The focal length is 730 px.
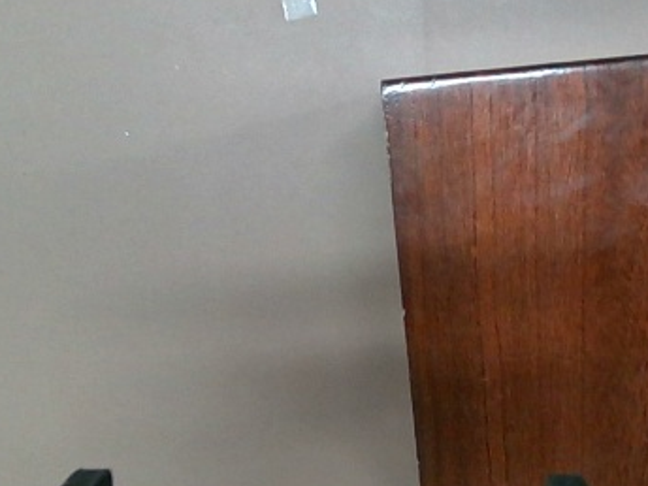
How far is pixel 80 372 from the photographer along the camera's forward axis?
1.983ft

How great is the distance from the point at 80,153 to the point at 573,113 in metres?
0.387

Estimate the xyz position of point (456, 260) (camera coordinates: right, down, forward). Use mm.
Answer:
(64, 8, 347)

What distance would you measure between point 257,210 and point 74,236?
0.477 feet

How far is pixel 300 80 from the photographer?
54.6 cm

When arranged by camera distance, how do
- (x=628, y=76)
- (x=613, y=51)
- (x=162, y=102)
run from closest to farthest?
(x=628, y=76) < (x=613, y=51) < (x=162, y=102)

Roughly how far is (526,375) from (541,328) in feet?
0.082

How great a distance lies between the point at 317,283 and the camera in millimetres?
574

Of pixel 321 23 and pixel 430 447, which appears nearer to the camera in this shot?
pixel 430 447

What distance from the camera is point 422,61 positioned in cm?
53.5

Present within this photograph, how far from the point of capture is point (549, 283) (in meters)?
0.345

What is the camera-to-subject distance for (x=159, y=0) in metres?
0.545

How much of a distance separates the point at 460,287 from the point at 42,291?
0.378 m

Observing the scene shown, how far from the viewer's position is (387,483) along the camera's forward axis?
599 mm

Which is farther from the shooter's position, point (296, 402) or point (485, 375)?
point (296, 402)

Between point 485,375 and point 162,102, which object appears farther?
point 162,102

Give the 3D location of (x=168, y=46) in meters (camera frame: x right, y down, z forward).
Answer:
(-0.116, -0.148, 0.550)

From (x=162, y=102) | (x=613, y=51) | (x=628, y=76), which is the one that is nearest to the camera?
(x=628, y=76)

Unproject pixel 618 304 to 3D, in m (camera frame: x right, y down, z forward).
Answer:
(0.143, 0.030, 0.344)

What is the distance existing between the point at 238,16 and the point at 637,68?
0.313 metres

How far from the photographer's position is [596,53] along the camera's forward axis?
20.56 inches

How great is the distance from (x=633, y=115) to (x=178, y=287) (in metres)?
0.375

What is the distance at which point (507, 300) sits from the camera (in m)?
0.348
